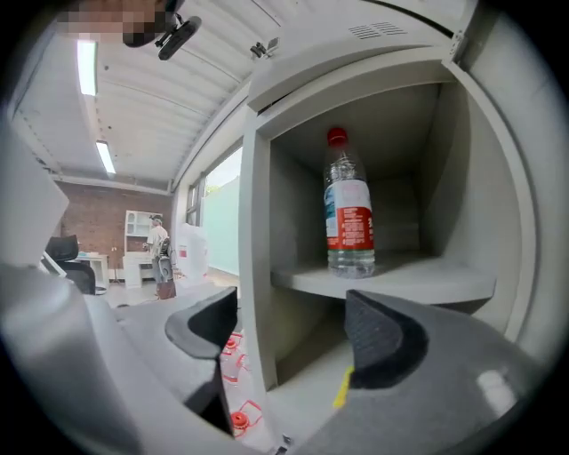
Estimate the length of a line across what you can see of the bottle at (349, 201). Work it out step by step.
Actual span ≈ 6.1 cm
Edge pixels: (324, 204), (370, 200)
Apparent span = √((370 - 324)² + (204 - 200)²) = 46 px
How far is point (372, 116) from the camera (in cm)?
15.4
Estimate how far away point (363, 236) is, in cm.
14.8
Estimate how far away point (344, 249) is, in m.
0.15
